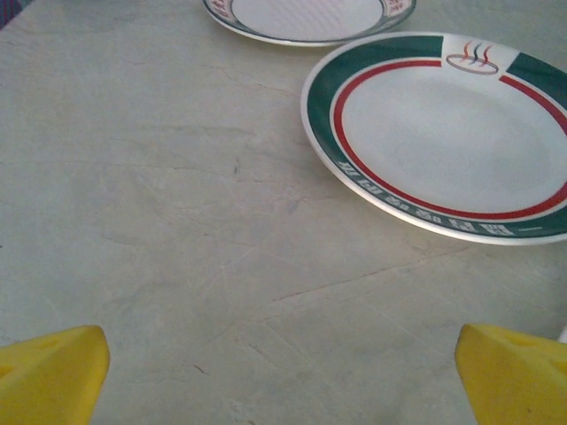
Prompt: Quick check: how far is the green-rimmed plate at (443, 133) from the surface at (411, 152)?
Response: 3.0 centimetres

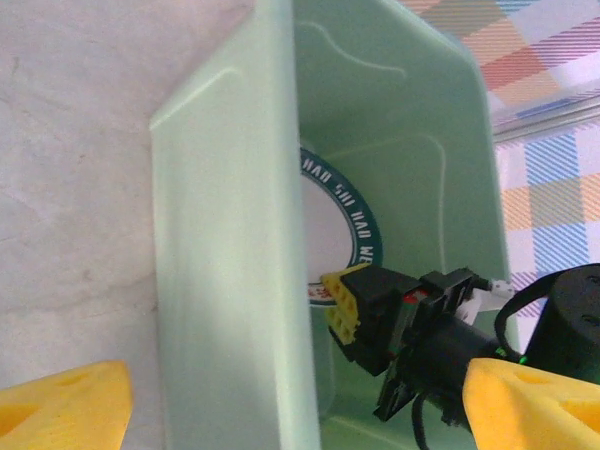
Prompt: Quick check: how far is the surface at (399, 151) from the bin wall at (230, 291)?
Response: 24.9 centimetres

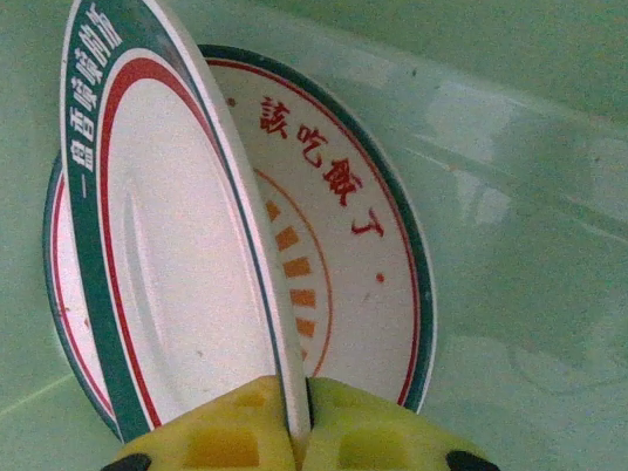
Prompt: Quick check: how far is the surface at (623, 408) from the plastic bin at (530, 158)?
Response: 8.0 centimetres

